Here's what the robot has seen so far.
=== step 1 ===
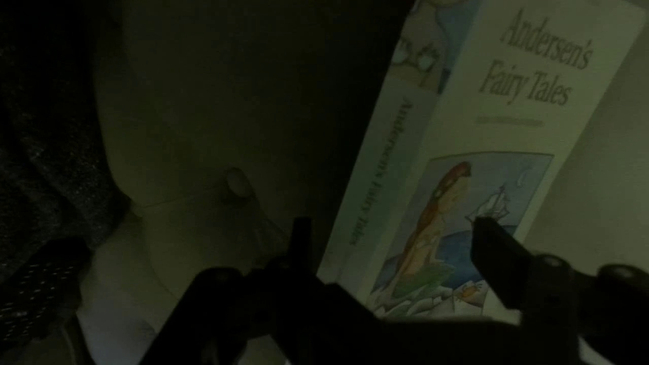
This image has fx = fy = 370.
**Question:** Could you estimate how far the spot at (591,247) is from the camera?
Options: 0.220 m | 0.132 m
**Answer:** 0.220 m

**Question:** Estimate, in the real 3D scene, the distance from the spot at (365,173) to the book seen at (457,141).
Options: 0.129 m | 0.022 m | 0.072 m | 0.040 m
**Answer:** 0.040 m

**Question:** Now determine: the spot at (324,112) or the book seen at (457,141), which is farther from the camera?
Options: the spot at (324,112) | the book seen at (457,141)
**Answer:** the spot at (324,112)

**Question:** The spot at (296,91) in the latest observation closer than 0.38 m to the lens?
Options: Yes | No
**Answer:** Yes

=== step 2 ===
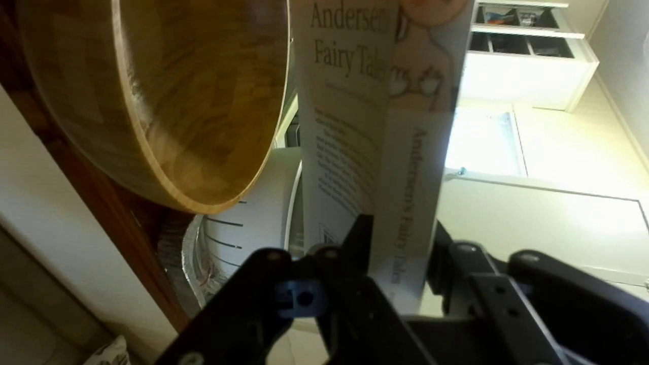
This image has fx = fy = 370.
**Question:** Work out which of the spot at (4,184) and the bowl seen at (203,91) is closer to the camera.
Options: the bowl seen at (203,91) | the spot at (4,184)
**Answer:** the bowl seen at (203,91)

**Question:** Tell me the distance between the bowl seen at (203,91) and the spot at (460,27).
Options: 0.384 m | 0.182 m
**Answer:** 0.384 m

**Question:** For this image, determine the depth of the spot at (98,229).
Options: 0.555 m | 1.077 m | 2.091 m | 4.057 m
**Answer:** 0.555 m

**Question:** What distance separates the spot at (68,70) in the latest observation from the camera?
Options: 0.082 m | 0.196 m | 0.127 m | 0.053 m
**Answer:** 0.196 m

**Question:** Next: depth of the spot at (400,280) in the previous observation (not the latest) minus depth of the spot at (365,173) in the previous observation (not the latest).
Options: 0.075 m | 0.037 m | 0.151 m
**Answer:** 0.037 m

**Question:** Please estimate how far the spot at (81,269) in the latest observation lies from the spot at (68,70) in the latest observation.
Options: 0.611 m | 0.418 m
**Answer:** 0.611 m

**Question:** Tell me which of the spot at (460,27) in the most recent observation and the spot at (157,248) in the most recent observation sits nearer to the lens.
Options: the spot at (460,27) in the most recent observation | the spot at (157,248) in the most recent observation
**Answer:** the spot at (460,27) in the most recent observation

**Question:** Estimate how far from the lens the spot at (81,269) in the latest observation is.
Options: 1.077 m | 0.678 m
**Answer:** 0.678 m

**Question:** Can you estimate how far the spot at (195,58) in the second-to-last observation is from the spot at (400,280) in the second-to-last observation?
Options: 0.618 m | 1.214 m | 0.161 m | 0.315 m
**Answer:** 0.161 m

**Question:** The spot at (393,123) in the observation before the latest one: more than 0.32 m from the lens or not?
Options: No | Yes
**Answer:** No

